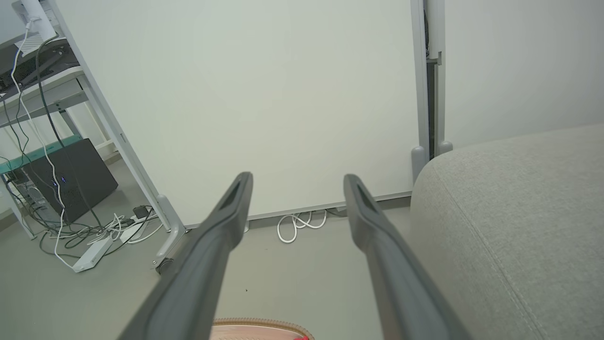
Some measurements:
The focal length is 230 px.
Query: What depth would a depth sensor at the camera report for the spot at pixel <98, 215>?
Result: 158.5 centimeters.
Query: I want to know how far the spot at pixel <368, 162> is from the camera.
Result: 75.4 centimeters.
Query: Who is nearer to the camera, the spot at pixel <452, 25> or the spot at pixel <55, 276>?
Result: The spot at pixel <452, 25>.
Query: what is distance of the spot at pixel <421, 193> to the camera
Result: 44.6 centimeters.
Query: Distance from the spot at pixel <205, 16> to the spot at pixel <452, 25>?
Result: 63.8 centimeters.
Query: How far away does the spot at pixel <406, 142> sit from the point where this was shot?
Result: 71.1 centimeters.
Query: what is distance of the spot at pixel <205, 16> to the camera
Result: 60.8 centimeters.
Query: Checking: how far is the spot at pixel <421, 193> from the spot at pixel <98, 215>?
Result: 203.0 centimeters.
